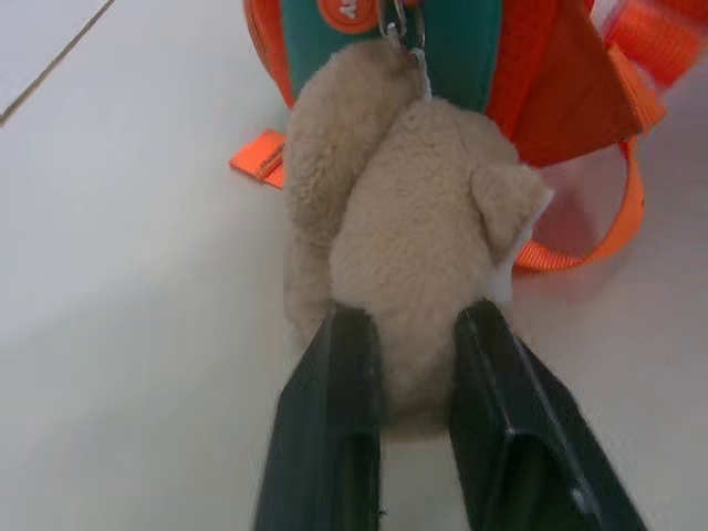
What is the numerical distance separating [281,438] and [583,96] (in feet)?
0.351

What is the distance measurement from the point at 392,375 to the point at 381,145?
46 mm

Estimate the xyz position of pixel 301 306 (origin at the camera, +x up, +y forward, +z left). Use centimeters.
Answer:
(-0.9, 10.3, 1.2)

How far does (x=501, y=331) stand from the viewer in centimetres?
7.2

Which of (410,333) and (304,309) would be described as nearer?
(410,333)

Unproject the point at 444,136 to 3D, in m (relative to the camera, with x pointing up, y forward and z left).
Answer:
(0.026, 0.087, -0.018)

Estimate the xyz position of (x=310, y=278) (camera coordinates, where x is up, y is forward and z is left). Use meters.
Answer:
(-0.002, 0.099, 0.010)

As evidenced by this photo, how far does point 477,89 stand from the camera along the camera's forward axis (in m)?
0.110

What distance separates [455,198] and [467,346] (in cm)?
2.8

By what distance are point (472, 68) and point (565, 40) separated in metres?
0.021

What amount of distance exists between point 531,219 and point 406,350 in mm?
34

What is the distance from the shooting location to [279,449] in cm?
6.1

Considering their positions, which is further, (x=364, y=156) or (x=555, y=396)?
(x=364, y=156)

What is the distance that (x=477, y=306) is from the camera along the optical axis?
0.252 ft

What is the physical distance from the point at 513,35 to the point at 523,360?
7.6cm

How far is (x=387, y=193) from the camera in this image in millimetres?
85

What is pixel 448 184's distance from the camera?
3.26 inches

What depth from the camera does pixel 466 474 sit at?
72 millimetres

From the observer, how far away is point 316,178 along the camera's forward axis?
8.9 centimetres

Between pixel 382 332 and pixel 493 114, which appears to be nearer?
pixel 382 332

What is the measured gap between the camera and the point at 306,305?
102 millimetres
